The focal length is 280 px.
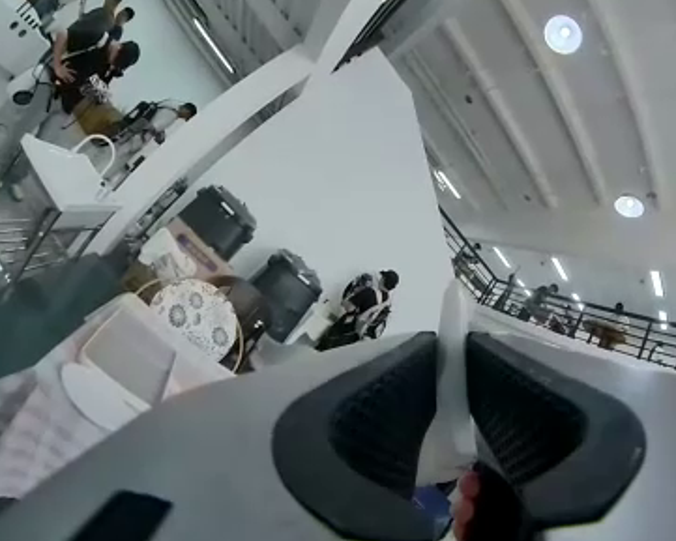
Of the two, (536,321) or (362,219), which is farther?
(536,321)

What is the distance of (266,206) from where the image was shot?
9.918 feet

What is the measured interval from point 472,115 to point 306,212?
4.781 metres

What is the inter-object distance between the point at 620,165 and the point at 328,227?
537.0 cm

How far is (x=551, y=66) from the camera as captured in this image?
2.911 meters

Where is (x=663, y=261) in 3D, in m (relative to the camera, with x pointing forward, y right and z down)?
(3.145, 6.016, 0.268)

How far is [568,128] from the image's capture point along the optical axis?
11.764ft

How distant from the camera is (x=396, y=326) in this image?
3807 millimetres

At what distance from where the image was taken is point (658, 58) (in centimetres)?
140.7

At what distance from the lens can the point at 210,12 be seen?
329.8cm

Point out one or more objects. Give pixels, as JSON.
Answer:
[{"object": "plate", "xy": [88, 397]}]

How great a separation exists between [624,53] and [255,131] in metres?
5.058

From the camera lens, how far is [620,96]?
2309 mm

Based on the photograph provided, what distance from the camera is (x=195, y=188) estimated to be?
2792mm

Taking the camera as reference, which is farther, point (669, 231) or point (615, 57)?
point (669, 231)

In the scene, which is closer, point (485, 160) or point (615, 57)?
point (615, 57)

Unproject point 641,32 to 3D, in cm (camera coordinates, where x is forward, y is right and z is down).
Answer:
(135.2, 369.0, -297.8)

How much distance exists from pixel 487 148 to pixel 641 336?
538.3cm
